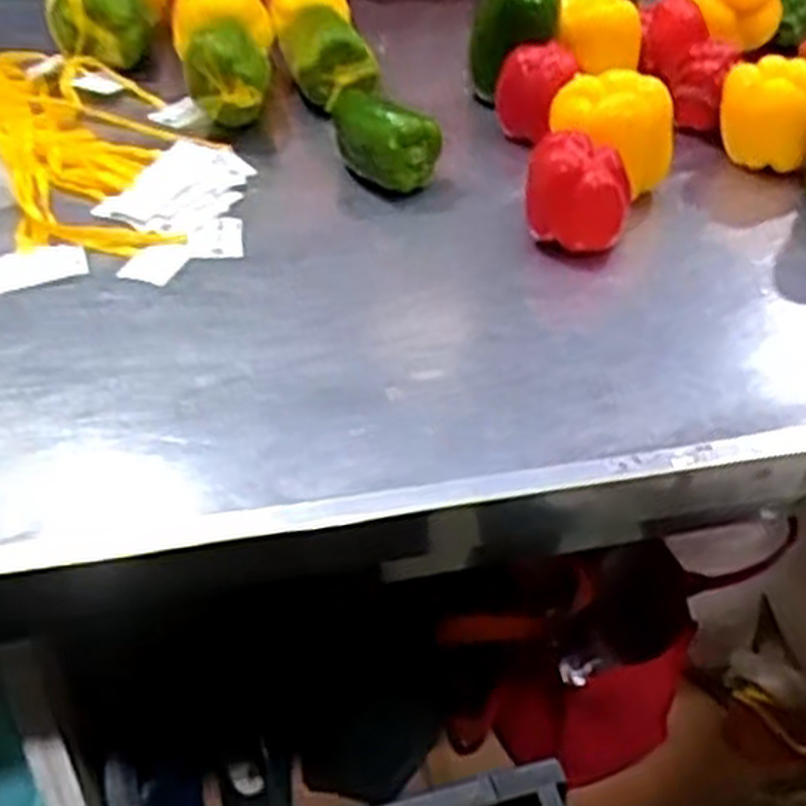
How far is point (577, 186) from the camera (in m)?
0.793
